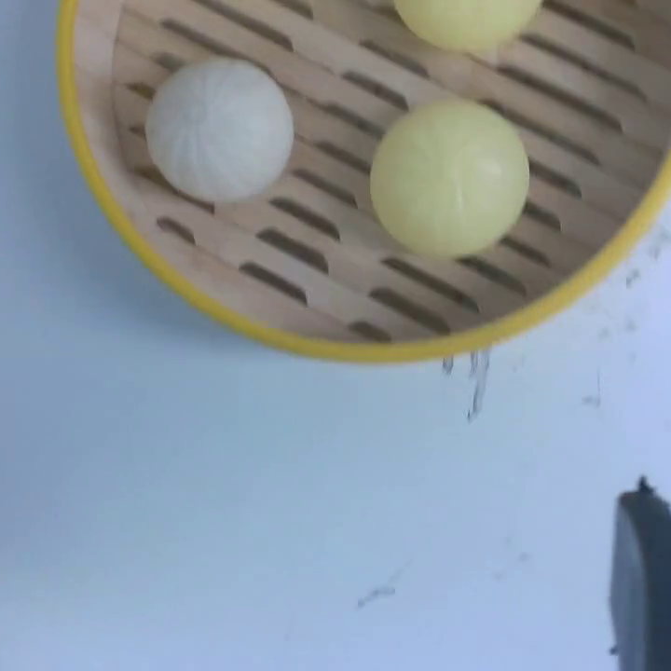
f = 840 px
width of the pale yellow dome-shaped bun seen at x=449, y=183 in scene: 5.4 centimeters.
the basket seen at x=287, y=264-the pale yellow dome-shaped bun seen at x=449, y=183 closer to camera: The pale yellow dome-shaped bun.
